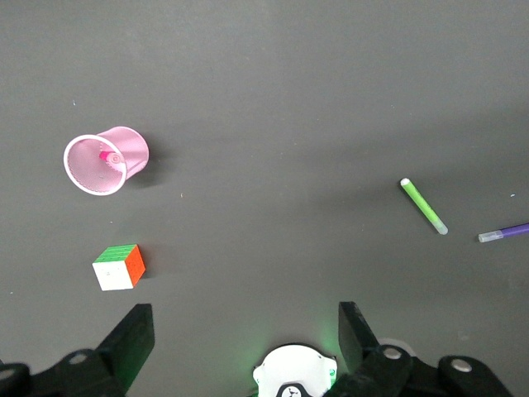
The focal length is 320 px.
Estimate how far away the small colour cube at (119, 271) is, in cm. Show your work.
Actual size: about 8.2 cm
Opposite edges: (116, 245), (121, 289)
Size in the image = sqrt((121 - 116)^2 + (289 - 245)^2) = 44 px
Depth = focal length * actual size / size in the image = 320 * 8.2 / 44 = 59.6 cm
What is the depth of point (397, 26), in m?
0.458
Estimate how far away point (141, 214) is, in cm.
58.9
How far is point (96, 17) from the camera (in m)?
0.467
